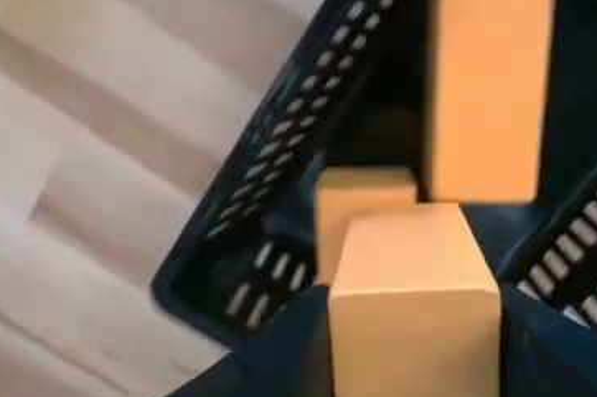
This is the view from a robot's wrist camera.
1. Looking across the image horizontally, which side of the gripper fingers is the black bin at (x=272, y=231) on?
left
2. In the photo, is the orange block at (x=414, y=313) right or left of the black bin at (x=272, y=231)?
right
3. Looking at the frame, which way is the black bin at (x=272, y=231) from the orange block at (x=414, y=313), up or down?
up
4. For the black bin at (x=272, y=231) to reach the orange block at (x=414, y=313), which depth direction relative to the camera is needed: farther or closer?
closer
